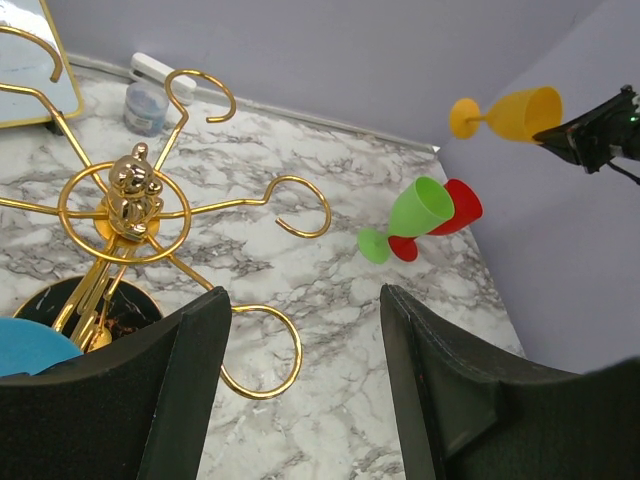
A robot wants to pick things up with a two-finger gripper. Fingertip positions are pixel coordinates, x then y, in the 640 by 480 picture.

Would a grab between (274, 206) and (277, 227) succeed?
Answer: No

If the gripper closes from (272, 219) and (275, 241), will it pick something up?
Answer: Yes

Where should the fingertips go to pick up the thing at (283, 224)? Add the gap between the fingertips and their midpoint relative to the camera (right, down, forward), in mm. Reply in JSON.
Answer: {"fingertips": [[272, 220], [309, 253]], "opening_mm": 80, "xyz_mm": [-52, -14, 640]}

